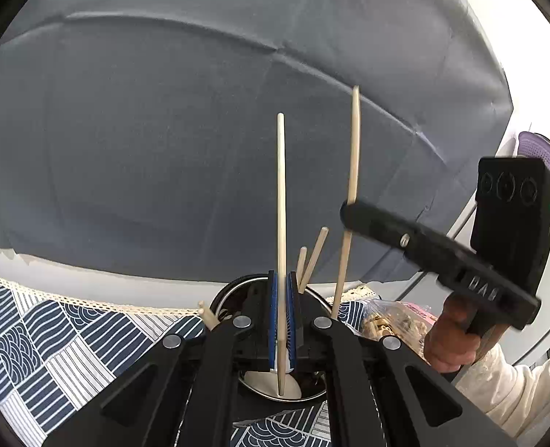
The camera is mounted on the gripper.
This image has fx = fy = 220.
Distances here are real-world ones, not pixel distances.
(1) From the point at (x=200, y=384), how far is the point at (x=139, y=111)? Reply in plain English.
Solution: The distance separating the point at (x=200, y=384) and the point at (x=139, y=111) is roughly 196 millimeters.
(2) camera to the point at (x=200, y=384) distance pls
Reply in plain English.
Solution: Seen from the camera, the point at (x=200, y=384) lies at a depth of 48 millimeters.
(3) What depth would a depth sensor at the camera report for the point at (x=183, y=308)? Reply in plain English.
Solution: Along the camera's viewing axis, the point at (x=183, y=308) is 275 millimeters out.
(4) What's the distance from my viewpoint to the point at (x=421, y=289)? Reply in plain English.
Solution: Measured from the camera, the point at (x=421, y=289) is 593 millimeters away.
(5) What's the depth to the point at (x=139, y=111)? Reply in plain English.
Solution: The depth of the point at (x=139, y=111) is 148 millimeters.
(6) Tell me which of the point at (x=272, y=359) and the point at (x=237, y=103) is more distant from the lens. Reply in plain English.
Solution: Comparing the point at (x=272, y=359) with the point at (x=237, y=103), the object at greater depth is the point at (x=237, y=103).
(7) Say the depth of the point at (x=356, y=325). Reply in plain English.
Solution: Looking through the camera, the point at (x=356, y=325) is about 364 millimeters away.
